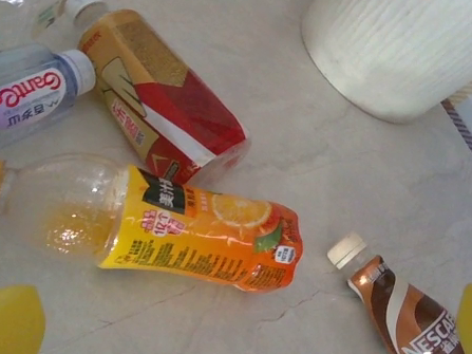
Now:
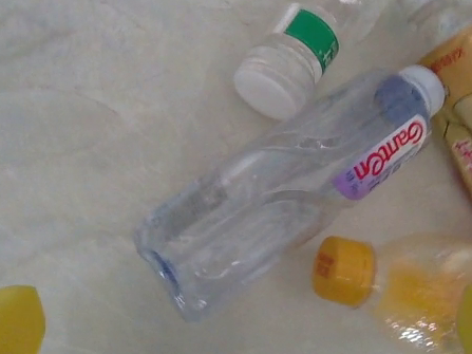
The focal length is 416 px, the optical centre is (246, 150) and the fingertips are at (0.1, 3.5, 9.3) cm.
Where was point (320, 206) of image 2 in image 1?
out of view
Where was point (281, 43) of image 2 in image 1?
out of view
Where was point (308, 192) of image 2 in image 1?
out of view
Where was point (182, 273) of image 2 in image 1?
out of view
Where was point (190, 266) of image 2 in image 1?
out of view
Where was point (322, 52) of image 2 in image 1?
out of view
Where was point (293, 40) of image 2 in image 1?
out of view
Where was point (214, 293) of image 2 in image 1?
out of view
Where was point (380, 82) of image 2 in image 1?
[32, 53]
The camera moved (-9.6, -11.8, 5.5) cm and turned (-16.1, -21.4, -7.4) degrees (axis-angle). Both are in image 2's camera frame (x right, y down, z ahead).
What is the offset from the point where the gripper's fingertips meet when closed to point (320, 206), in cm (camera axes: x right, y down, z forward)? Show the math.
Match in image 1: out of view, so can't triangulate
Depth by eye: about 18.6 cm
Right of the camera = (x - centre x) * depth / focal length = (320 - 246) * 18.6 / 416 = 3.3 cm
Down from the camera = (y - centre y) * depth / focal length = (206 - 150) * 18.6 / 416 = 2.5 cm
From the fingertips = (right, down, depth) - fingertips = (3.3, 2.5, 18.6) - (0.1, 3.5, 9.3) = (3.2, -1.0, 9.3) cm
If I closed now, would that point be between the fingertips? no
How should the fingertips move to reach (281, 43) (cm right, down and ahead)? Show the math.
Match in image 1: out of view, so can't triangulate
Depth by eye: about 20.7 cm
Right of the camera = (x - centre x) * depth / focal length = (281 - 246) * 20.7 / 416 = 1.7 cm
Down from the camera = (y - centre y) * depth / focal length = (43 - 150) * 20.7 / 416 = -5.3 cm
From the fingertips = (right, down, depth) - fingertips = (1.7, -5.3, 20.7) - (0.1, 3.5, 9.3) = (1.6, -8.8, 11.4) cm
If I closed now, would that point be between the fingertips? no
